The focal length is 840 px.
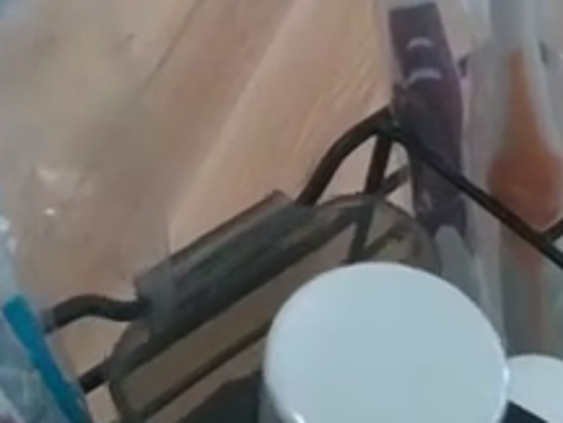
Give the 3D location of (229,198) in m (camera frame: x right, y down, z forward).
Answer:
(-0.016, -0.004, 0.264)

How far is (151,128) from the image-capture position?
279 mm

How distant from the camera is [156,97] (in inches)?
11.37

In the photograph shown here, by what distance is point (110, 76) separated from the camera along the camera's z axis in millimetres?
291

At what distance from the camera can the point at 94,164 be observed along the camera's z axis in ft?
0.866

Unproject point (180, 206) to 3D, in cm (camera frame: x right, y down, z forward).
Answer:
(-3.1, -0.1, 26.0)

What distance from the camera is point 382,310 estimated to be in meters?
0.080

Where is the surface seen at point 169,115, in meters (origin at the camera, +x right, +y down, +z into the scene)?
(-0.037, -0.032, 0.284)

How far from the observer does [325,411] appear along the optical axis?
74mm

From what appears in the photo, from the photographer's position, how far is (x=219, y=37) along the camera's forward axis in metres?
0.310

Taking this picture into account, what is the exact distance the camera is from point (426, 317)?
8.0 centimetres

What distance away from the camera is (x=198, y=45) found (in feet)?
1.008
